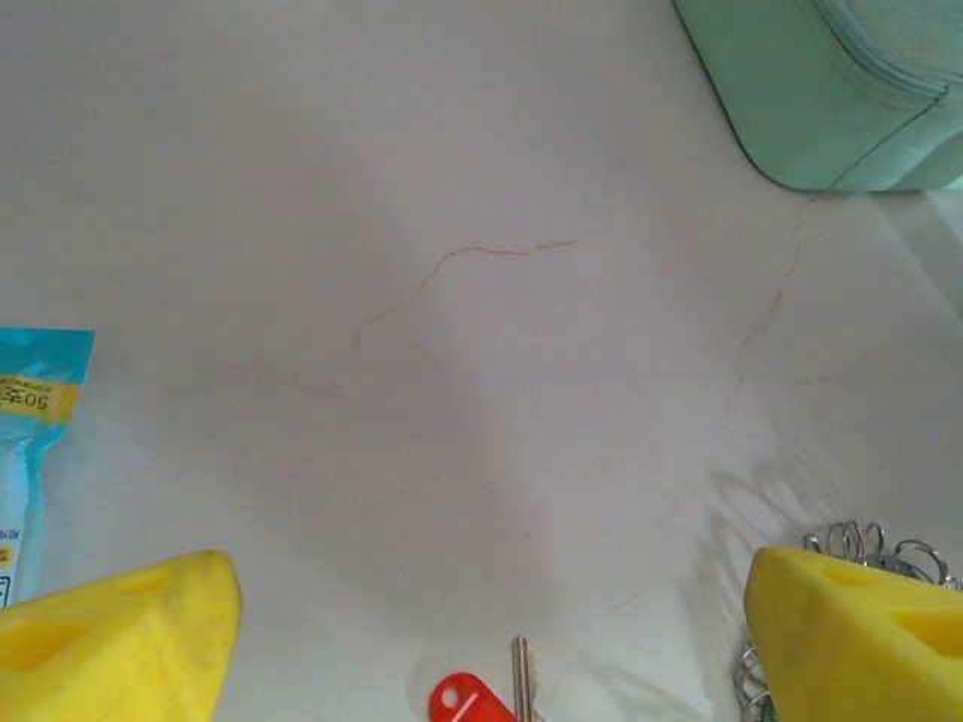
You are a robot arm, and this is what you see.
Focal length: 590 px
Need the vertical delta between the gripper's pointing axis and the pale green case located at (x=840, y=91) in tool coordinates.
Up 6.6 centimeters
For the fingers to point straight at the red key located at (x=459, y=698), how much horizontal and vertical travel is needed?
Left 1.0 centimeters and down 12.2 centimeters
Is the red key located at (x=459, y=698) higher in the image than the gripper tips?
No
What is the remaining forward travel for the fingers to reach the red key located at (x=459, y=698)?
6.3 centimeters
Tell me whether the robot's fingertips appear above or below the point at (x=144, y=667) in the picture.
Above
